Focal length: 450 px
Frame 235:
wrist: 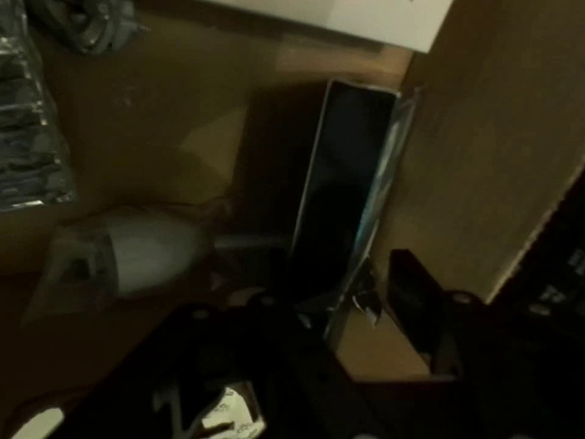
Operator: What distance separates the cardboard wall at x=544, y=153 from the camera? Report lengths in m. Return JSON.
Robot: {"value_m": 0.152}
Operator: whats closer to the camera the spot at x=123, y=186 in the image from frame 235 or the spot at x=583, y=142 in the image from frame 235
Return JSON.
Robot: {"value": "spot at x=583, y=142 in the image from frame 235"}
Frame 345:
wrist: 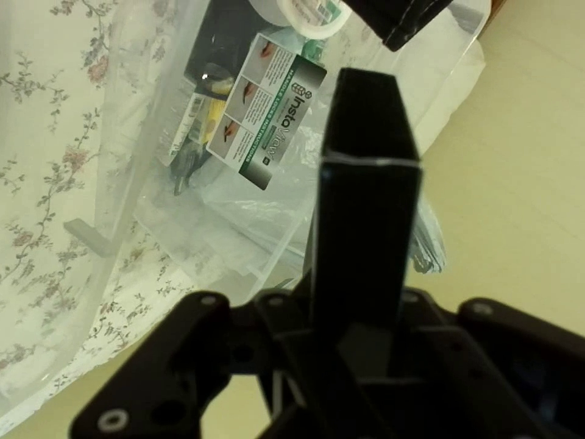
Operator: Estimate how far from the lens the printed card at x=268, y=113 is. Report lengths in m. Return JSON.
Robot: {"value_m": 0.518}
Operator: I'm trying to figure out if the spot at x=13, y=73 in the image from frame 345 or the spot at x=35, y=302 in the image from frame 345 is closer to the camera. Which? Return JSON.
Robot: {"value": "spot at x=13, y=73 in the image from frame 345"}
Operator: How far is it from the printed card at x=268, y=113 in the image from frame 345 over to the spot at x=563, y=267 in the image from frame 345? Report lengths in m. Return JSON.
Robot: {"value_m": 1.289}
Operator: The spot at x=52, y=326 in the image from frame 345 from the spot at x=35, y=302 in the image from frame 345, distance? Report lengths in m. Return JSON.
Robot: {"value_m": 0.095}
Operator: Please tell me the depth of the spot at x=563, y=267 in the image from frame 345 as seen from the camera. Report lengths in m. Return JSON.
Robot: {"value_m": 1.441}
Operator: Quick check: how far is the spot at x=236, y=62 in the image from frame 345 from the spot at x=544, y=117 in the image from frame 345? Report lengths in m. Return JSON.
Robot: {"value_m": 1.130}
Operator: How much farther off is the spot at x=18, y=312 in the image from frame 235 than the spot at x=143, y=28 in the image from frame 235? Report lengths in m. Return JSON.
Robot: {"value_m": 0.028}
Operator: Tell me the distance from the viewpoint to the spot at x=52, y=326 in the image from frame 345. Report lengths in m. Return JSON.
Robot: {"value_m": 0.708}
